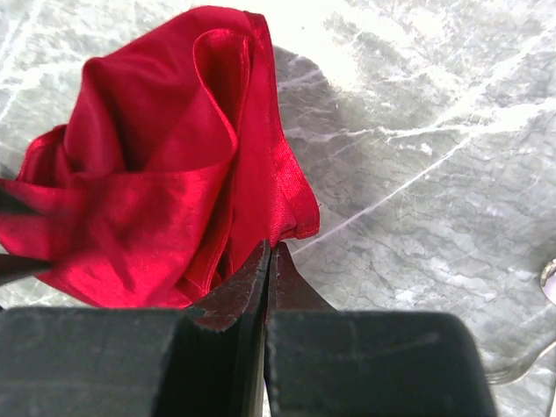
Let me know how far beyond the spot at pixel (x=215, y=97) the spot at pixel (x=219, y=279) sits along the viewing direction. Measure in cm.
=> approximately 3.8 cm
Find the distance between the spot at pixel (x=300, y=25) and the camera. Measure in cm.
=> approximately 23.1 cm
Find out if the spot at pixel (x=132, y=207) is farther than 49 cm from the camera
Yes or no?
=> no
